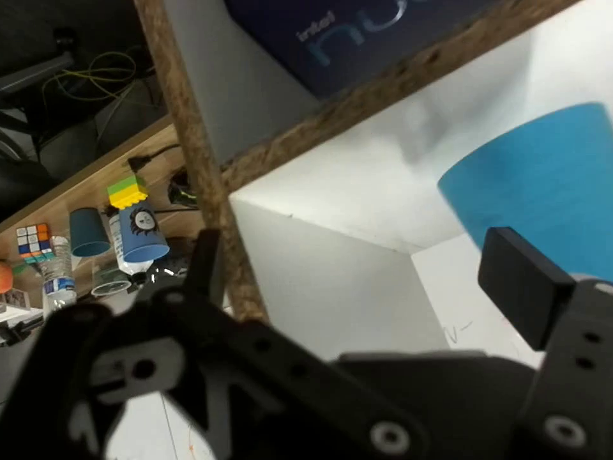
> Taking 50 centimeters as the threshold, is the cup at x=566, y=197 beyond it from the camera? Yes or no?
No
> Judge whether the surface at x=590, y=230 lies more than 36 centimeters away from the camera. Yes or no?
No
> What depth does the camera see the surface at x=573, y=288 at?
About 12 centimeters
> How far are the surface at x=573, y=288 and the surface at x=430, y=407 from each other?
About 6 centimeters
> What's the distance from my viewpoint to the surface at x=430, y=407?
About 8 centimeters
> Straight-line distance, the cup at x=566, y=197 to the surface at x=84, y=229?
About 88 centimeters
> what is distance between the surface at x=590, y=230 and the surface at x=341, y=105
About 12 centimeters
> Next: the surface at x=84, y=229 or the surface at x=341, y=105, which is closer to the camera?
The surface at x=341, y=105
